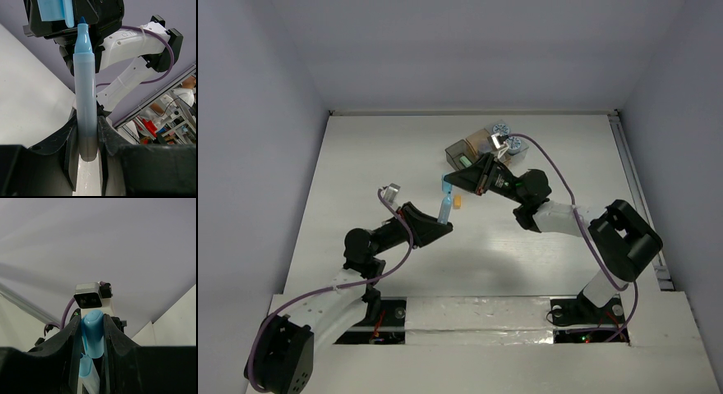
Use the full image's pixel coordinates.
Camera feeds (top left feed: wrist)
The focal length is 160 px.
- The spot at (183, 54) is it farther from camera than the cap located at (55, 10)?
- Yes.
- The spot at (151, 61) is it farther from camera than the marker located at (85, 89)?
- Yes.
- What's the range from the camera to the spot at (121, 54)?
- Approx. 34.8 cm.
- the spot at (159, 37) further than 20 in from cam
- No.
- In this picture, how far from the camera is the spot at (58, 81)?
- Approx. 74.5 cm.
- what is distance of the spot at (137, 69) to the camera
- Approx. 45.6 cm.
